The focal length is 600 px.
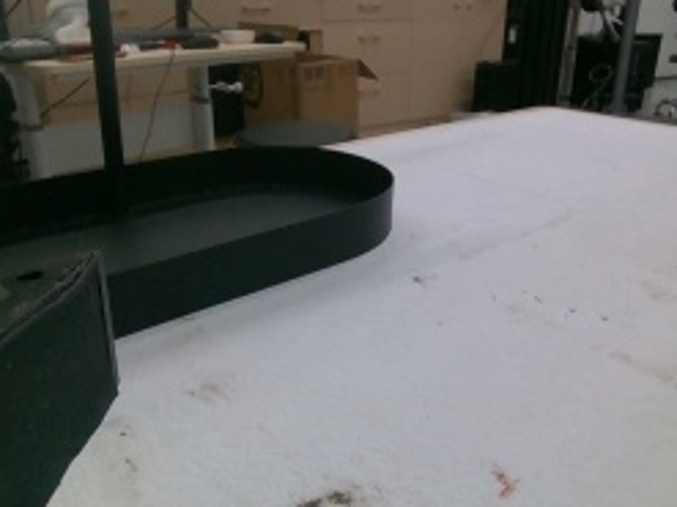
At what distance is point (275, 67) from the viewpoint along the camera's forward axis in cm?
232.6

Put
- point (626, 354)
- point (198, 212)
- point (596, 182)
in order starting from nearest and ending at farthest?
point (626, 354)
point (198, 212)
point (596, 182)

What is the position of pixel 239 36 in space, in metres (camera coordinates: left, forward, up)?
(0.294, 1.761, 0.646)

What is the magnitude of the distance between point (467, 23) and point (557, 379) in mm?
3417

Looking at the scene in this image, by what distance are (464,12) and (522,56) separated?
1.95 m

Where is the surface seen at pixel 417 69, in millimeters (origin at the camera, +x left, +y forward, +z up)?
(-434, 3225, 1001)

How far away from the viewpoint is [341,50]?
2909 millimetres

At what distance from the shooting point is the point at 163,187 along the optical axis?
404 millimetres

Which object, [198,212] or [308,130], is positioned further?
[308,130]

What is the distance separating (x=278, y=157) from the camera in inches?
17.24

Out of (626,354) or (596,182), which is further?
(596,182)

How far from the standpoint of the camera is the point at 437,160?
52.1cm

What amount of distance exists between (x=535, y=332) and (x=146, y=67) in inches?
52.92

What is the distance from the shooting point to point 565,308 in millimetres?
279

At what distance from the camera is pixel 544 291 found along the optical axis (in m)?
0.29

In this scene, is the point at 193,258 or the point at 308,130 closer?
the point at 193,258

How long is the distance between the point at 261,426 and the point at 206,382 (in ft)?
0.11

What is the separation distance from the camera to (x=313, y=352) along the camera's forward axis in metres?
0.24

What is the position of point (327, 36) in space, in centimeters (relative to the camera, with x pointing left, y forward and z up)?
(5.2, 284.1, 104.1)

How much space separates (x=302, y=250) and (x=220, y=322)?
60 mm

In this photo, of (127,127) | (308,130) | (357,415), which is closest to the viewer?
(357,415)

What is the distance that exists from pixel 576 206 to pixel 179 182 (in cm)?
27.4

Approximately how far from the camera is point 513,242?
1.147ft
